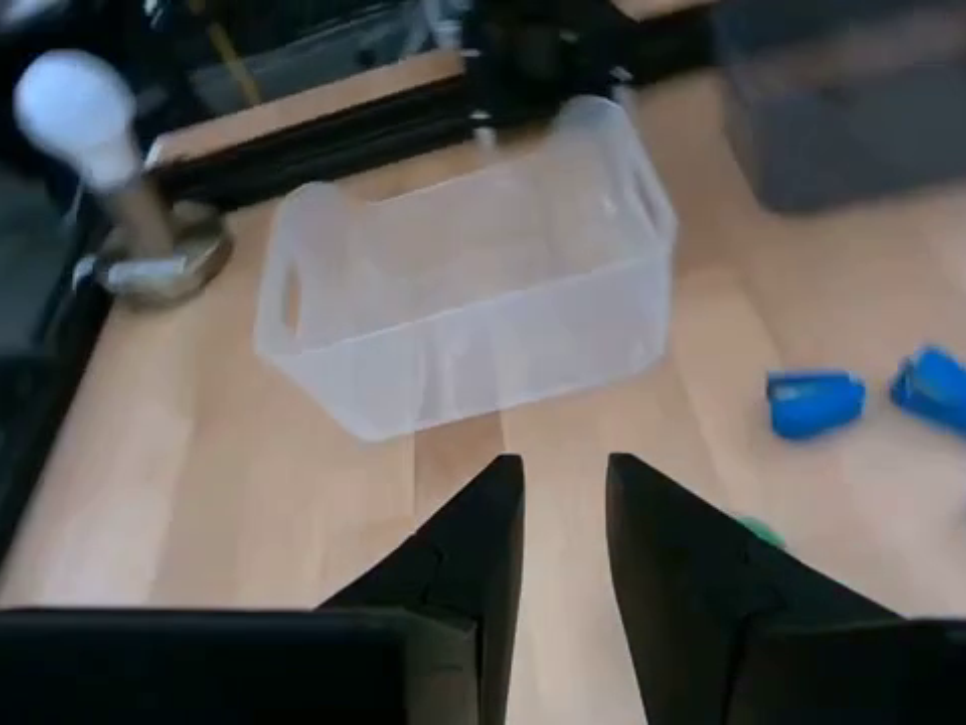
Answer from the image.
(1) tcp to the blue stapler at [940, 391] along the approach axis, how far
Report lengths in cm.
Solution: That'd be 15 cm.
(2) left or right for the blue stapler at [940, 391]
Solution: From what I can see, right.
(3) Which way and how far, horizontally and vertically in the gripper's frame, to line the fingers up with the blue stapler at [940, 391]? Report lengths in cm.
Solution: It's 17 cm to the right and 4 cm down in the gripper's frame.
